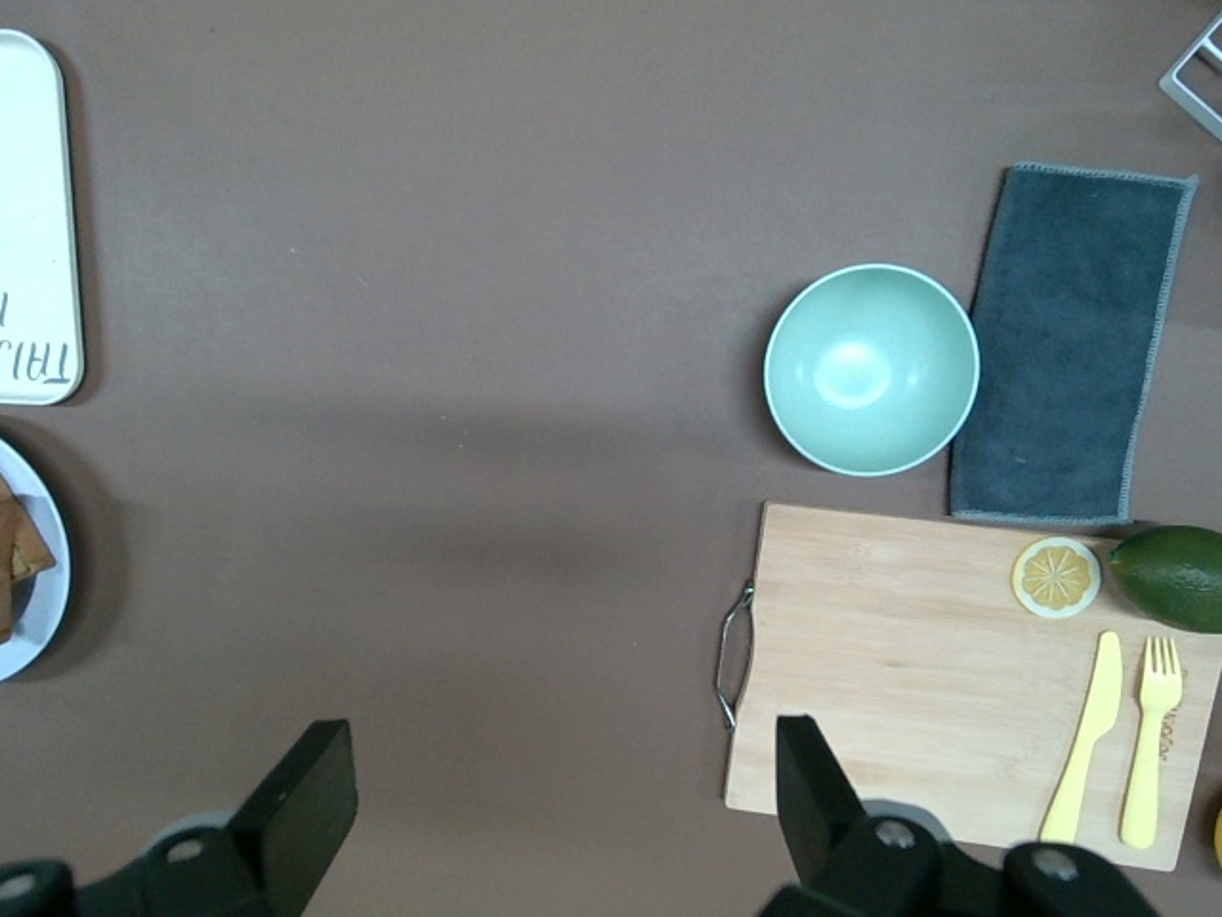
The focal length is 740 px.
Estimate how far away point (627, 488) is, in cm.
53.8
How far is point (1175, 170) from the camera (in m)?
0.48
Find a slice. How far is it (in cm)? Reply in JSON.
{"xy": [1054, 577], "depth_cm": 51.1}
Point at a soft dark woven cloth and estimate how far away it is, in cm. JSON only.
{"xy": [1083, 243], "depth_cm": 48.6}
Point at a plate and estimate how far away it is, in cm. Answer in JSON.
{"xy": [41, 597], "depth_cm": 55.2}
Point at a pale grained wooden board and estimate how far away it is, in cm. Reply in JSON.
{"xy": [944, 692], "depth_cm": 52.9}
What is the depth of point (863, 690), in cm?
53.3
